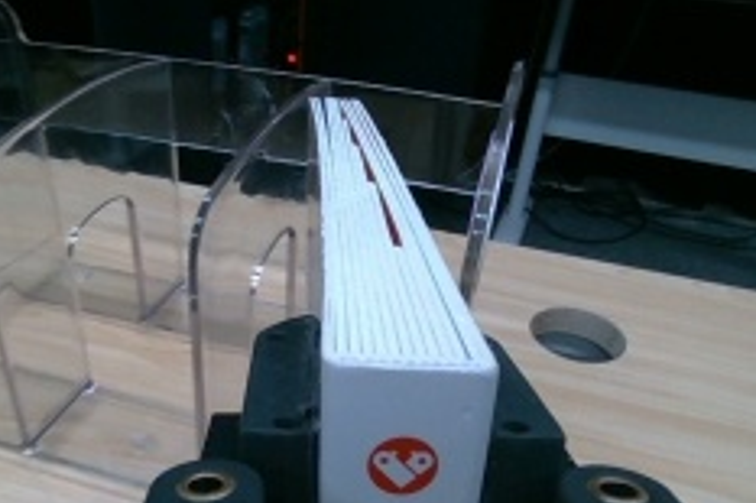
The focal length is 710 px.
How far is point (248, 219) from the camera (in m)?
0.243
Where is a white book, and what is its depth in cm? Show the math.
Location: (407, 365)
Edges: (324, 421), (489, 421)
Apparent size = 489 - 324 = 165 px
Real size ≈ 1.7 cm
Distance from the camera = focal length · real size / apparent size = 710 · 1.7 / 165 = 7.3 cm
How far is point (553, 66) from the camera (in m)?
1.534
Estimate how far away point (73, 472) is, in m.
0.288
